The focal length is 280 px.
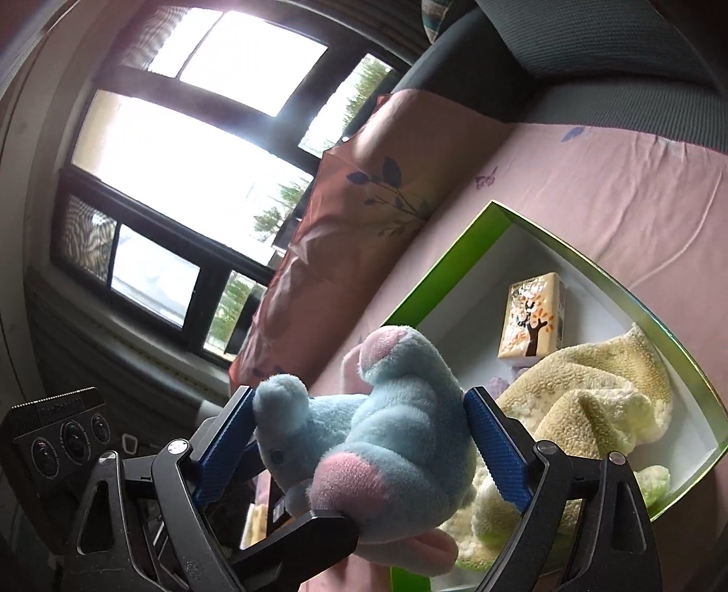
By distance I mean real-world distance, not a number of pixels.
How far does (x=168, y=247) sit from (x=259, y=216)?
51.0 cm

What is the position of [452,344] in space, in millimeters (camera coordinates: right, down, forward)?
(99, 35, 295)

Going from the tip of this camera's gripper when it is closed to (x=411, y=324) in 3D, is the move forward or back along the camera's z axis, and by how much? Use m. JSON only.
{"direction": "forward", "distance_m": 0.177}

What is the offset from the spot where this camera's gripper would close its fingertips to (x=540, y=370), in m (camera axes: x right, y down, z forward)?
(0.102, -0.003, 0.006)

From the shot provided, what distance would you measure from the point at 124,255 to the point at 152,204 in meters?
0.356

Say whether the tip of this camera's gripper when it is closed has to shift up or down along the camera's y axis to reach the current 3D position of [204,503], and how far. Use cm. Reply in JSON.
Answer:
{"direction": "down", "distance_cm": 1.7}

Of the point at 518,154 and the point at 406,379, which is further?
the point at 518,154

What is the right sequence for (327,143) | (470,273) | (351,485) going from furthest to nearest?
(327,143) → (470,273) → (351,485)

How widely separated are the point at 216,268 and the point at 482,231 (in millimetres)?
1324

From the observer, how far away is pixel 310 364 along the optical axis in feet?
2.265

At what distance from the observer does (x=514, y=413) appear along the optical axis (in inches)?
5.45

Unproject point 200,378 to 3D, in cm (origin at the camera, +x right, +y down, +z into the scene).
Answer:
(-95.0, 39.2, 143.3)

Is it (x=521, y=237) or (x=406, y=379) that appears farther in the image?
(x=521, y=237)

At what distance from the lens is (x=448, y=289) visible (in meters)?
0.283

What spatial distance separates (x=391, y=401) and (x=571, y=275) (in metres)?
0.202

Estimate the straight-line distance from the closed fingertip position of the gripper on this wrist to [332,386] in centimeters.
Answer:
44.5

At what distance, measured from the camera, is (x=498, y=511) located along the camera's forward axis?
0.098 meters

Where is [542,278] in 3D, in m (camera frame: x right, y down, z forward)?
(0.148, -0.027, 0.194)

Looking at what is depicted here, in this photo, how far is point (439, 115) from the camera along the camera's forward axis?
431 mm

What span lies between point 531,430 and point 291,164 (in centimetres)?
132.4

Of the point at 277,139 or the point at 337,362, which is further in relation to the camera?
the point at 277,139

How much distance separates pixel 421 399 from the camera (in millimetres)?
93

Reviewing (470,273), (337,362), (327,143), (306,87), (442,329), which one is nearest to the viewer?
(470,273)

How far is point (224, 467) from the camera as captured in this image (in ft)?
0.242

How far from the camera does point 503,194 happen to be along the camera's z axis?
1.103ft

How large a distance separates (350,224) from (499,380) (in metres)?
0.460

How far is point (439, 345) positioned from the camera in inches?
12.27
